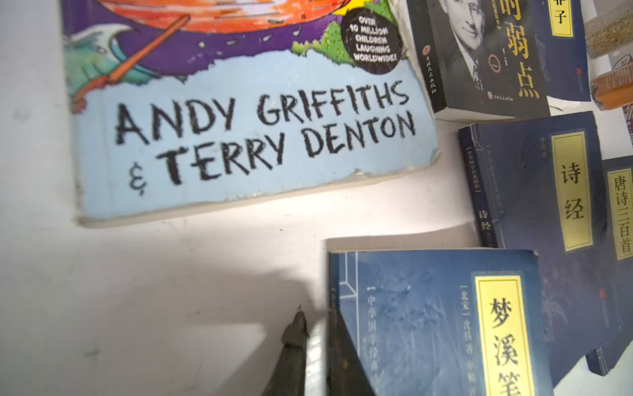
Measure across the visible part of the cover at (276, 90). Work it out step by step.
Real span ≈ 12.6 cm
Edges: (73, 111), (414, 76)
Apparent span = √((414 − 73)² + (111 − 76)²) = 343 px
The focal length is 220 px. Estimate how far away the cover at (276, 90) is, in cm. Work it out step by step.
Depth = focal length × real span ÷ apparent span = 220 × 12.6 ÷ 343 = 8.1 cm
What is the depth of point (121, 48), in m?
0.067
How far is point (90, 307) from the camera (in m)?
0.071
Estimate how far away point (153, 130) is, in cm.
6.7
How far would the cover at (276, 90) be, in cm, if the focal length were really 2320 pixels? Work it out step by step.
Depth = focal length × real span ÷ apparent span = 2320 × 12.6 ÷ 343 = 85.2 cm
